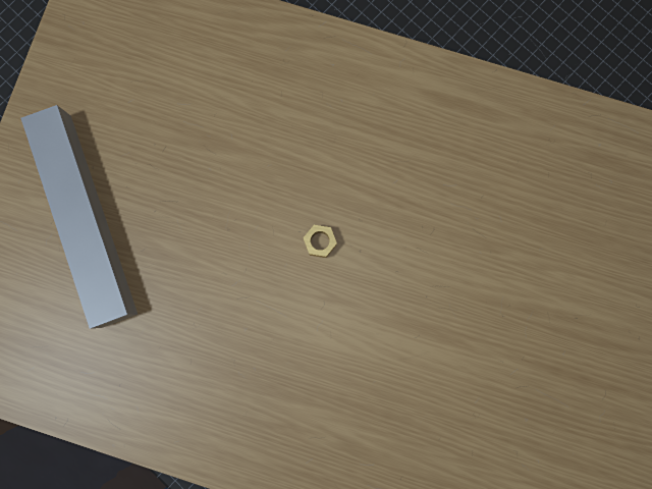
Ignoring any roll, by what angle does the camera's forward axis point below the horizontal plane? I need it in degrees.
83
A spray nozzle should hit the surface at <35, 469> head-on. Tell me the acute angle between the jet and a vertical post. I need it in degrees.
90
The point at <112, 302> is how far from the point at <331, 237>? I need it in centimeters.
14.3
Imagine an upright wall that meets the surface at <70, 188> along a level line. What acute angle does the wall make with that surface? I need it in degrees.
90
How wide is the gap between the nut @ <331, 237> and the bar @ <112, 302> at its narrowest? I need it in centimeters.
11.9
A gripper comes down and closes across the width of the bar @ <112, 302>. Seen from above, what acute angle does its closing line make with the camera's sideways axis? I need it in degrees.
18
